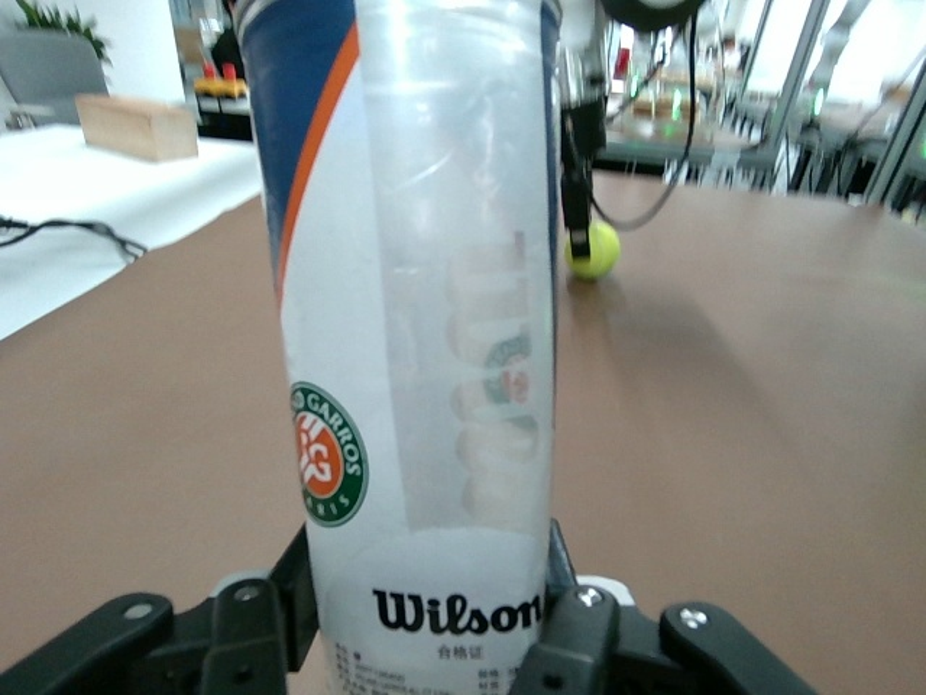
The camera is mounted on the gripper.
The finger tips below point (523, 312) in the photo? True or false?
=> true
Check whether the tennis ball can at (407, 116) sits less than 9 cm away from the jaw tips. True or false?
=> false
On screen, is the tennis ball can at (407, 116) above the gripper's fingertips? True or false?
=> true
